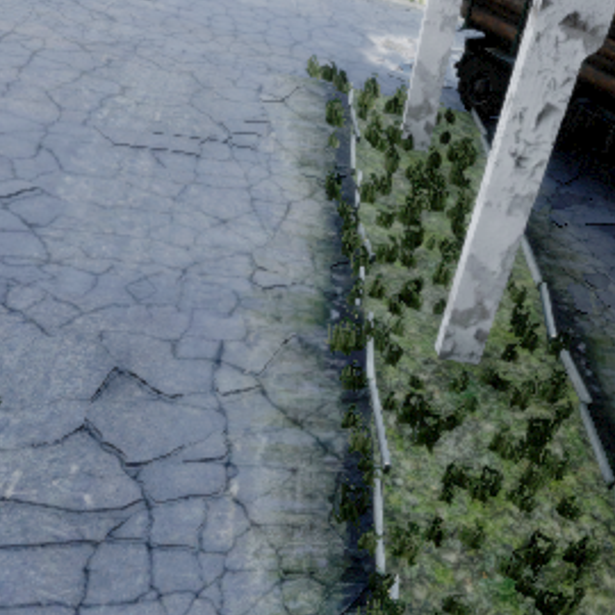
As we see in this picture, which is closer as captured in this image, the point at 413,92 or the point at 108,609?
the point at 108,609

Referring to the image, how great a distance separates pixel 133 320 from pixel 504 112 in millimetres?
5162

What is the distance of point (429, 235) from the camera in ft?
42.4

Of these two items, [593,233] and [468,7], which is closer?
[593,233]

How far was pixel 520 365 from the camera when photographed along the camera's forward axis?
10.2 metres

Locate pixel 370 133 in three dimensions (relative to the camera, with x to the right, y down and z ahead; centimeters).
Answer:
(138, -335, 1563)

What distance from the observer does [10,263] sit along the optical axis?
10.6m

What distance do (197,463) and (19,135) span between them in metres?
7.68

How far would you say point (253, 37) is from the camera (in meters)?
19.6

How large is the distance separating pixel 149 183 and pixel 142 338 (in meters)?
3.98

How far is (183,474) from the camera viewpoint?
7797 millimetres

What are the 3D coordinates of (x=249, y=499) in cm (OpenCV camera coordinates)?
(-59, 203, 764)

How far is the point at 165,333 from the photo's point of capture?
9.77 meters

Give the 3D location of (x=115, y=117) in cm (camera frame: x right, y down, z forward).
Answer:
(-318, -312, 1466)

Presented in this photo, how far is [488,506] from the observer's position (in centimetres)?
786

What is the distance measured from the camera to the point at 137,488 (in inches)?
295

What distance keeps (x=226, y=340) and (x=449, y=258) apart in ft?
14.1

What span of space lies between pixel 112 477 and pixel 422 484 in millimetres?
3243

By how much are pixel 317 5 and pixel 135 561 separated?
19227 millimetres

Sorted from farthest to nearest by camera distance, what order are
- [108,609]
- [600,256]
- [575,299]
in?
[600,256], [575,299], [108,609]

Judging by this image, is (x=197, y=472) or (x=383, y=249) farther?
(x=383, y=249)

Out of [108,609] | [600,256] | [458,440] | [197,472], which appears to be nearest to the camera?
[108,609]

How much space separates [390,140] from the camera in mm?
15864
